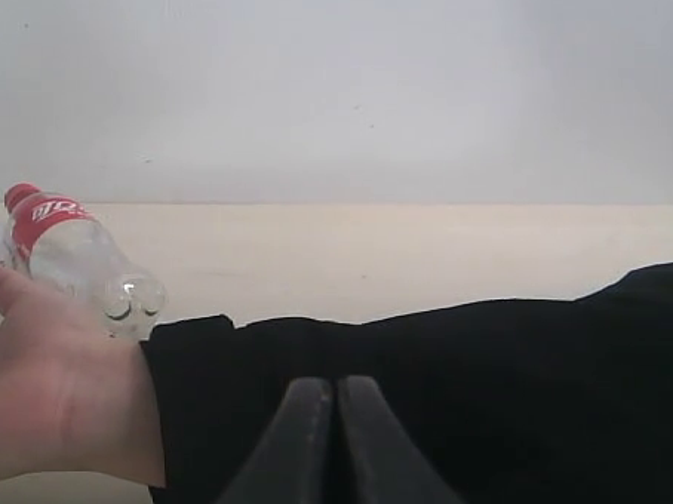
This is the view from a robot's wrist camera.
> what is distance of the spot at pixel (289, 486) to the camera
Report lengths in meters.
roughly 0.083 meters
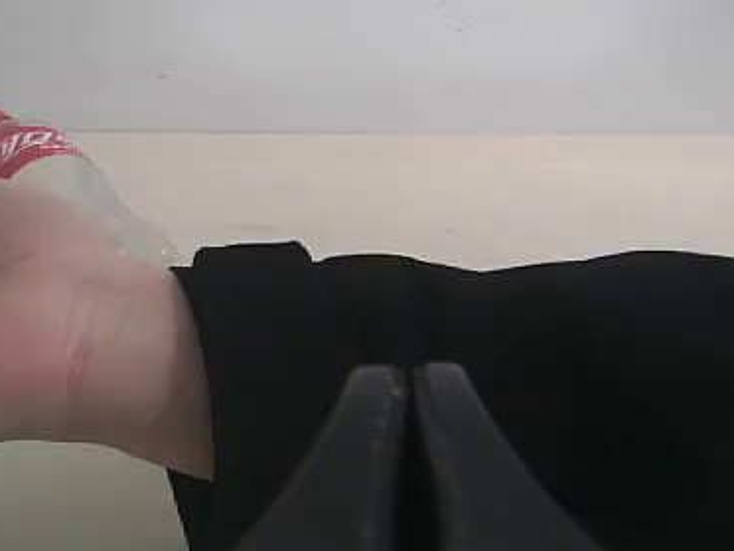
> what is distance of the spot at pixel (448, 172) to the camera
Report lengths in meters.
roughly 0.656 meters
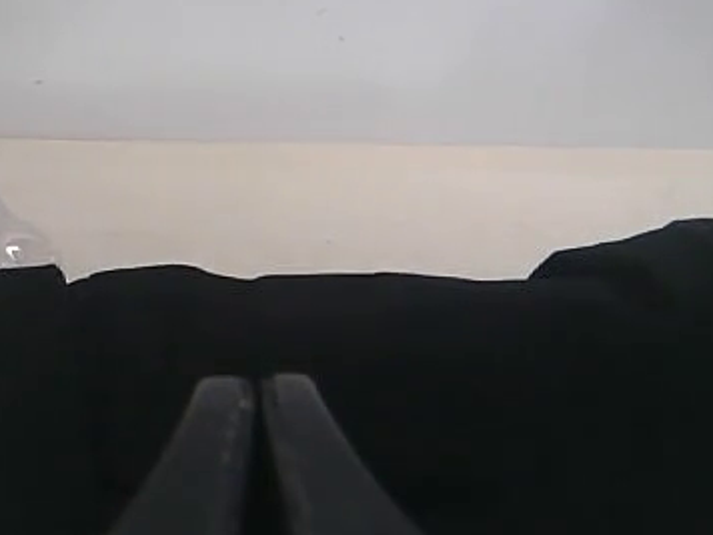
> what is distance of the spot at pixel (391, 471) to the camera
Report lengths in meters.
roughly 0.264 meters
